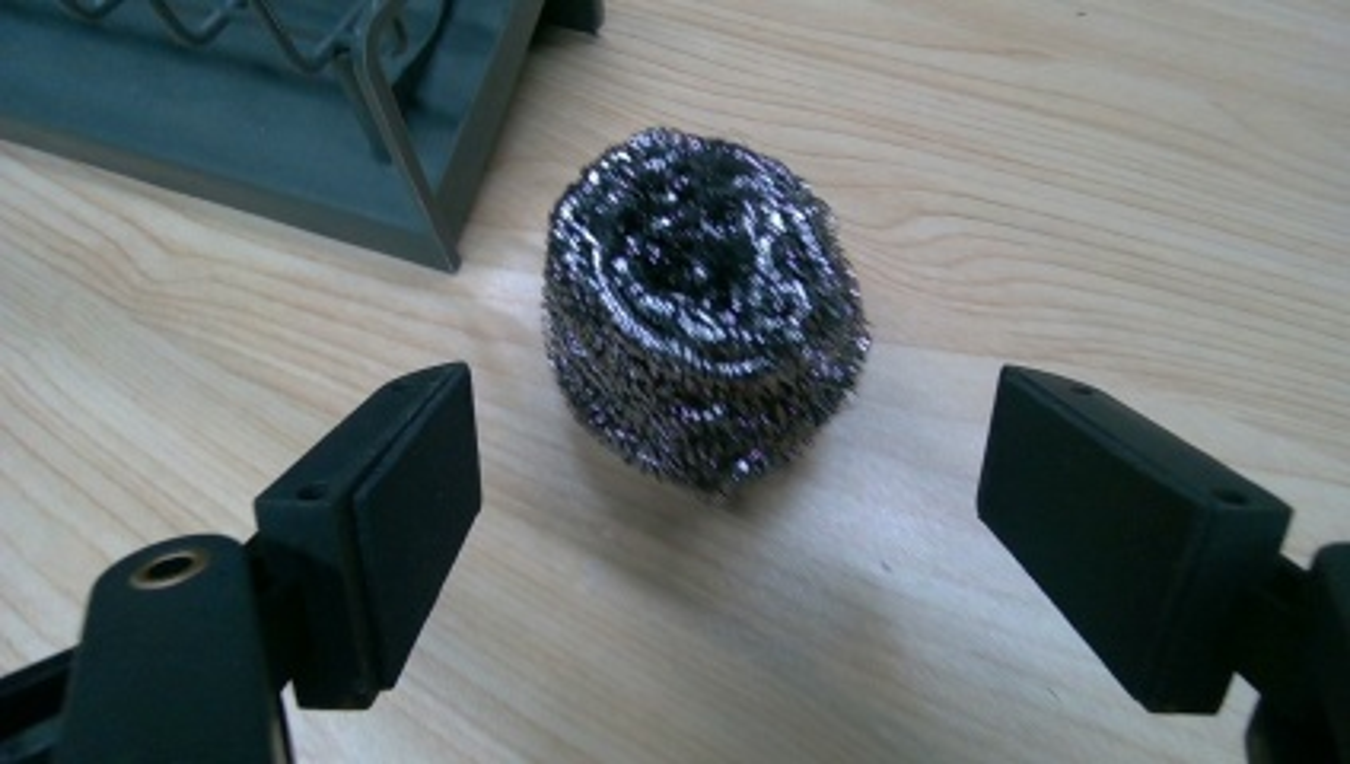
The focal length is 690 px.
How wide is the scourer at (705, 310), for grasping purposes? Use cm. Number only.
=> 5.8
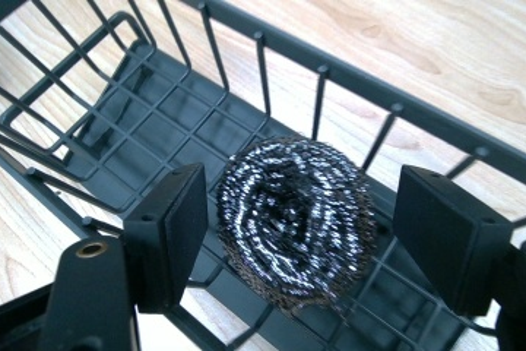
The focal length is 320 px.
How wide is the round steel-wool scourer at (295, 218), for grasping purposes? Use cm. Number only.
=> 4.7
